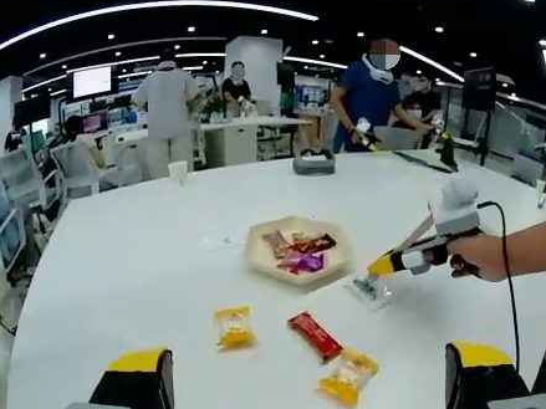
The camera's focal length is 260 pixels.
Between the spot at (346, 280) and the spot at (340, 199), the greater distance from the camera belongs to the spot at (340, 199).
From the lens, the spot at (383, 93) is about 148.0 cm away.
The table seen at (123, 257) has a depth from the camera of 49.2 cm.
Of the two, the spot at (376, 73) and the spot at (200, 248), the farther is the spot at (376, 73).
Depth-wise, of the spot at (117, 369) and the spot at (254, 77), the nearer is the spot at (117, 369).
